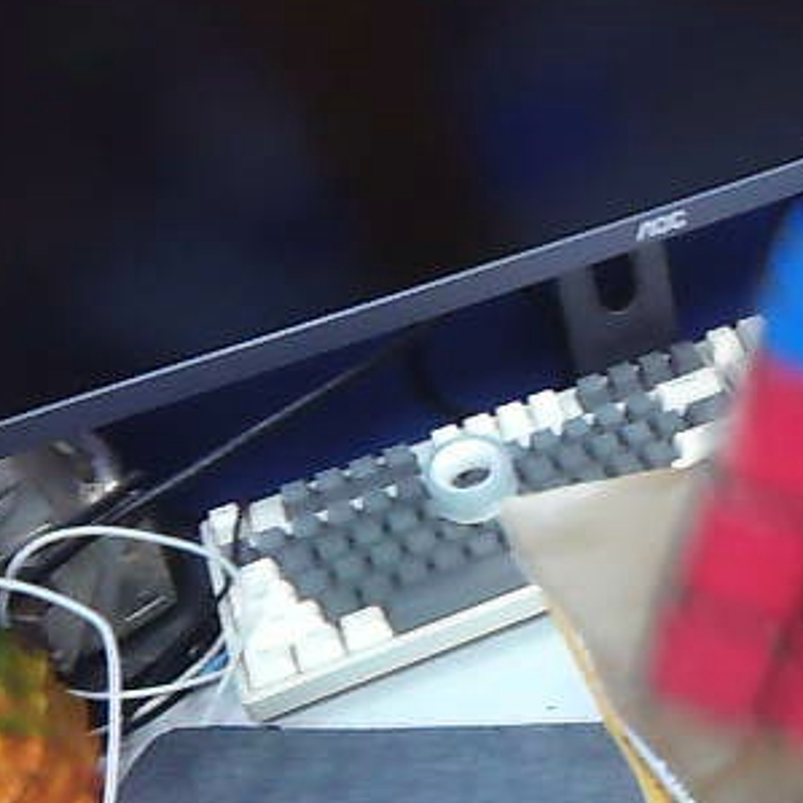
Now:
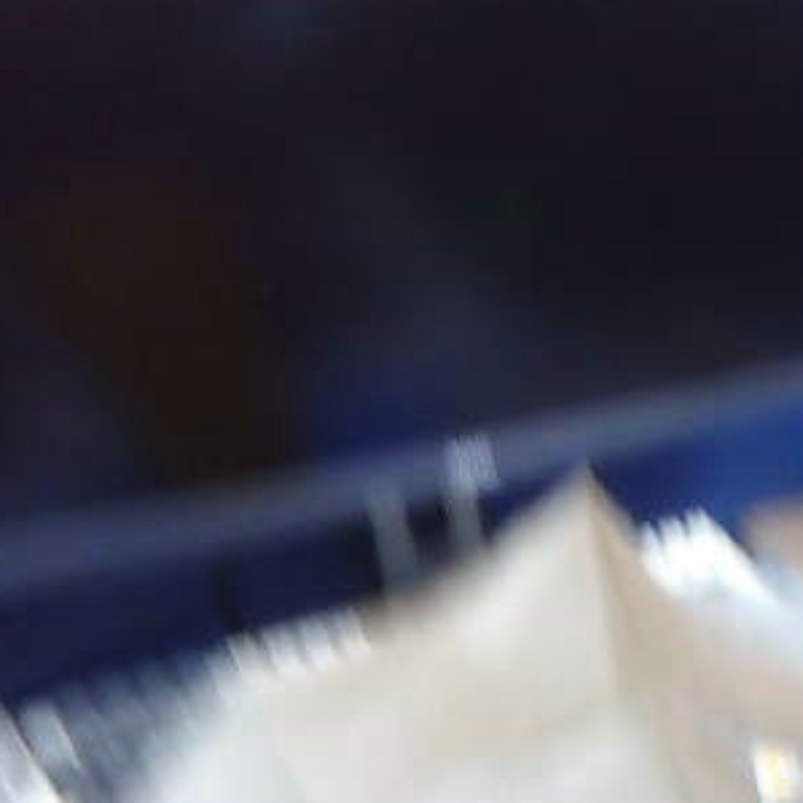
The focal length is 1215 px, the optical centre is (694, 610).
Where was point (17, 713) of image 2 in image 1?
[231, 486]
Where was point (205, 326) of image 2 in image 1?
[374, 96]
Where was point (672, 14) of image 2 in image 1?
out of view
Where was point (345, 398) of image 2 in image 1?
[523, 165]
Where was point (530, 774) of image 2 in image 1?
hidden
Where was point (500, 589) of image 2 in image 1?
hidden
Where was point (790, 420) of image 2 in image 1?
out of view
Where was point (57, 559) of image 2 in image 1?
[253, 353]
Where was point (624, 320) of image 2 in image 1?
out of view
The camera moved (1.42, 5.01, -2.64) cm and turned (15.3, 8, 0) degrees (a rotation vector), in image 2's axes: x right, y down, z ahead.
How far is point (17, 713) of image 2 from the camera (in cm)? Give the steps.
In image 1: (231, 486)
Lens distortion: small
With the camera's turn undone = (231, 486) rotated by (-15.3, -8, 0) degrees = (18, 816)
Disparity in y = 816 − 713 = 103 px
Pixels from centre = 816 − 610 = 206 px
Depth = (focal length × move down − pixels from centre × move ahead) ÷ disparity = (1215 × 5.01 − 206 × (-2.64)) ÷ 103 = (6087.15 − (-543.84)) ÷ 103 = 6630.99 ÷ 103 = 64.4 cm
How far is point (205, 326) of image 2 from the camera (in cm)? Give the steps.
In image 1: (374, 96)
Lens distortion: small
With the camera's turn undone = (374, 96) rotated by (-15.3, -8, 0) degrees = (215, 433)
Disparity in y = 433 − 326 = 107 px
Pixels from centre = 433 − 610 = -177 px
Depth = (focal length × move down − pixels from centre × move ahead) ÷ disparity = (1215 × 5.01 − (-177) × (-2.64)) ÷ 107 = (6087.15 − 467.28) ÷ 107 = 5619.87 ÷ 107 = 52.5 cm
